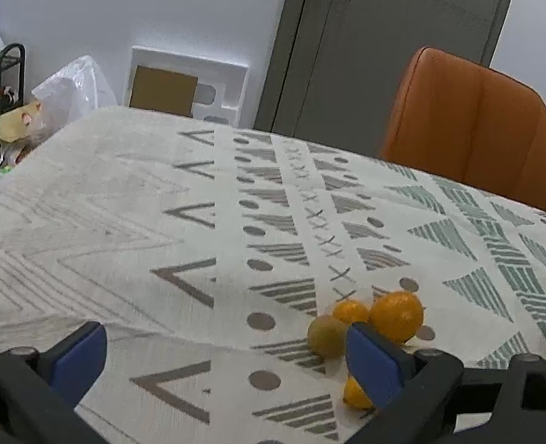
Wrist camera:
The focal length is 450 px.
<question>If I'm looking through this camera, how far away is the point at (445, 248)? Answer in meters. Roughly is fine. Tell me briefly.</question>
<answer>Estimated at 0.42 m.</answer>
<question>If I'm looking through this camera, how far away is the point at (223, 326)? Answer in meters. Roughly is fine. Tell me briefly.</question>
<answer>Estimated at 0.27 m.</answer>
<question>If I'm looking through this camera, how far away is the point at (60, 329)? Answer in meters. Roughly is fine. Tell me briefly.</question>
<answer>Estimated at 0.23 m.</answer>
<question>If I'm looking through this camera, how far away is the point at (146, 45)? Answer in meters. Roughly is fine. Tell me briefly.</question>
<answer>Estimated at 1.57 m.</answer>
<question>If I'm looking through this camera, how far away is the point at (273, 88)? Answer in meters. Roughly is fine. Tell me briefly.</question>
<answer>Estimated at 1.69 m.</answer>
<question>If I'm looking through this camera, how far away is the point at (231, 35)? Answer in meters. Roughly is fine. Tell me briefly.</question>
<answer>Estimated at 1.57 m.</answer>
